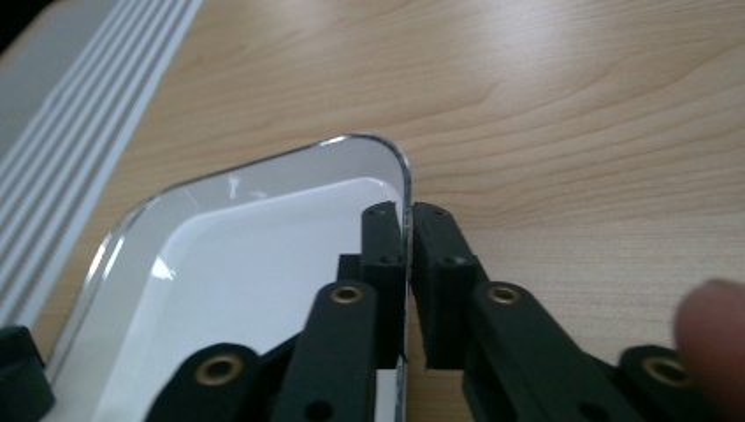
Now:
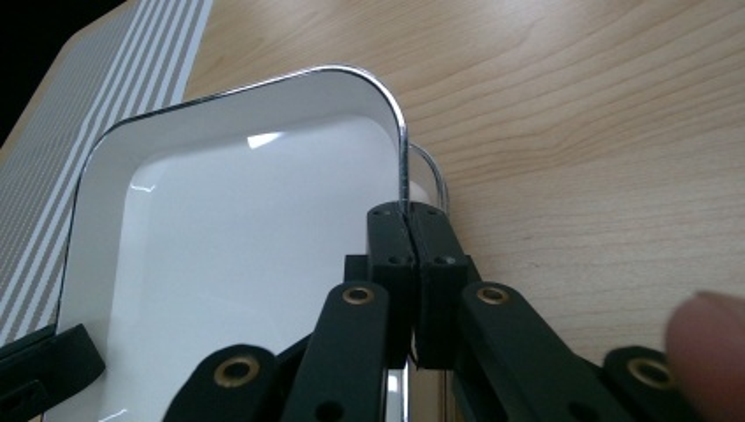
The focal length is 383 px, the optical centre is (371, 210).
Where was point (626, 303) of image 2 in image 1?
hidden
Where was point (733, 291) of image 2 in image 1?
hidden
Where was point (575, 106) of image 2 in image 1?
[519, 172]
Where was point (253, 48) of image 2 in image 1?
[234, 54]
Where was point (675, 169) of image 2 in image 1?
[594, 249]
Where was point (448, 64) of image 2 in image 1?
[413, 108]
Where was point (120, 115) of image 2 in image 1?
[88, 96]
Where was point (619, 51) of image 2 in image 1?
[566, 126]
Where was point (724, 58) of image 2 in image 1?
[651, 152]
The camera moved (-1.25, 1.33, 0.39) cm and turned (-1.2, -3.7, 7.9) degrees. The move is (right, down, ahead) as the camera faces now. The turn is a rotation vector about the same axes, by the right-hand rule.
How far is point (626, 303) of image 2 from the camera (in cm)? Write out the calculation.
Match in image 1: hidden, so can't triangulate
Depth by eye ≈ 11.8 cm
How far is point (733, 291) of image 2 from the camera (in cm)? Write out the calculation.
Match in image 1: hidden, so can't triangulate
Depth by eye ≈ 10.8 cm
